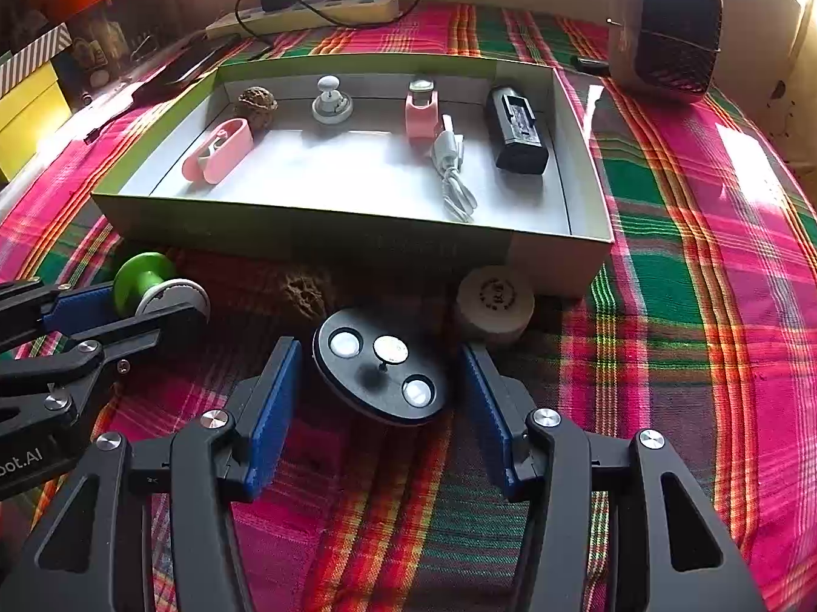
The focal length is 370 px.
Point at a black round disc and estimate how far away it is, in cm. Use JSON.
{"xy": [377, 361], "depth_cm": 10.4}
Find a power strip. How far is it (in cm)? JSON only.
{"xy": [363, 9], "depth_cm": 36.3}
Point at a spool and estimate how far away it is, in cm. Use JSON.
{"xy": [144, 285], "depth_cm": 12.7}
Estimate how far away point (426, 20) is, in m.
0.38
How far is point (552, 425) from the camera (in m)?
0.07
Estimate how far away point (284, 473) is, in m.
0.11
